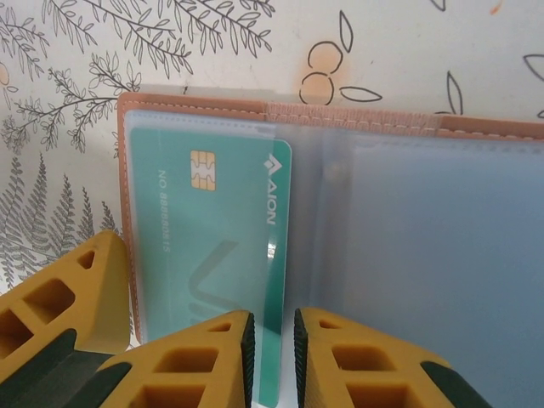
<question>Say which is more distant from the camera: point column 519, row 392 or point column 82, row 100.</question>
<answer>Point column 82, row 100.</answer>
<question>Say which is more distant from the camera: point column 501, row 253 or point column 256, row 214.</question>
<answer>Point column 256, row 214.</answer>
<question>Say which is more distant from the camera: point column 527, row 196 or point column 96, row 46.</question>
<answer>Point column 96, row 46.</answer>
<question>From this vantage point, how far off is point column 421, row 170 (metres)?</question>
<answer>~0.074m.</answer>
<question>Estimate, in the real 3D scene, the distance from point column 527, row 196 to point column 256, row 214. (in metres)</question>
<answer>~0.062m.</answer>
